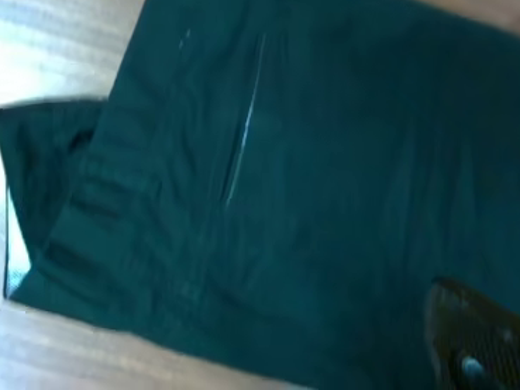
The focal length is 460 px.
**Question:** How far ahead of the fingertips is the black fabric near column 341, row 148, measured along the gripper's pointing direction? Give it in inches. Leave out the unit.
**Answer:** 9.3

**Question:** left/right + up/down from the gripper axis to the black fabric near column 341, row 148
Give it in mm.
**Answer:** right: 102, down: 87

